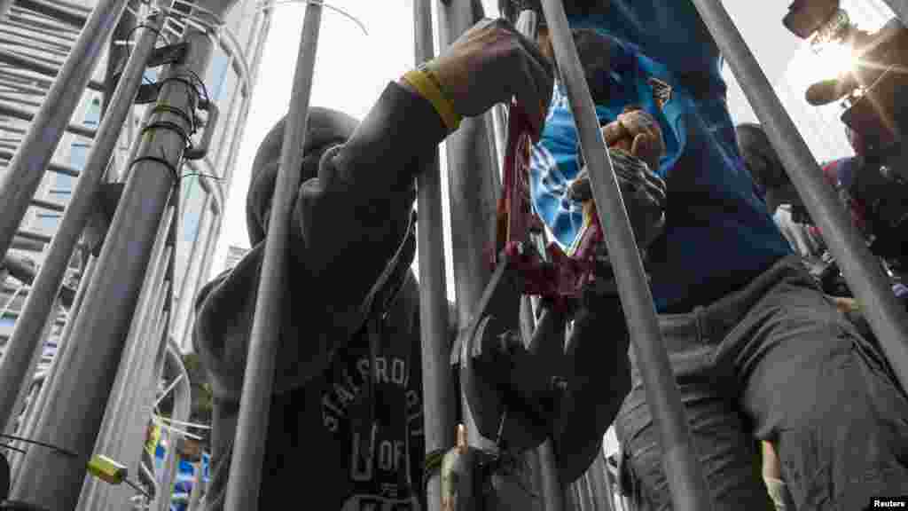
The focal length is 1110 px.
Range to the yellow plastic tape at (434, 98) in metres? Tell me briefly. 1.11 m, roughly.
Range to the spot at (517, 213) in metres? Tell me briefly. 1.04 m, roughly.
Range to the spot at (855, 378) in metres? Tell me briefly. 1.39 m, roughly.
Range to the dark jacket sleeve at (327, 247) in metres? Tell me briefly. 1.30 m, roughly.
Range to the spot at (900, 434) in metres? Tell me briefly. 1.36 m, roughly.
